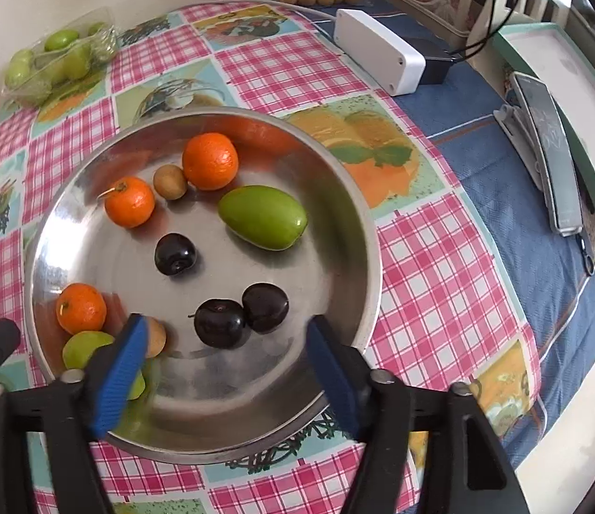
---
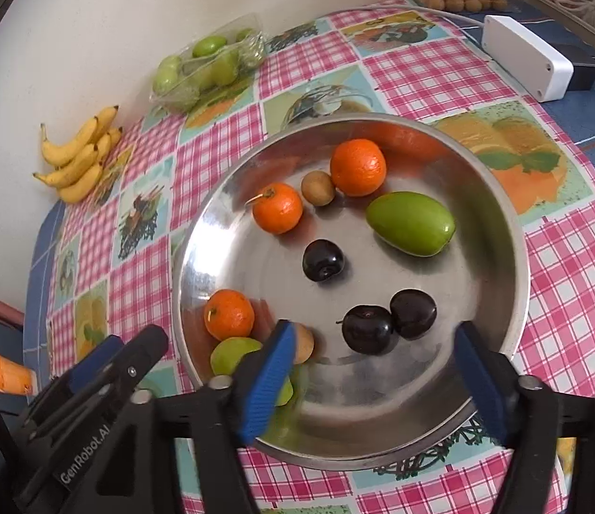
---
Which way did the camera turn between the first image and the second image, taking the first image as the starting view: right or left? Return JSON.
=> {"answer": "left"}
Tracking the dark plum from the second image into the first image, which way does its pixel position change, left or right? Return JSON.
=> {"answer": "left"}
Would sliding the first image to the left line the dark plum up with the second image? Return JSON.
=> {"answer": "no"}
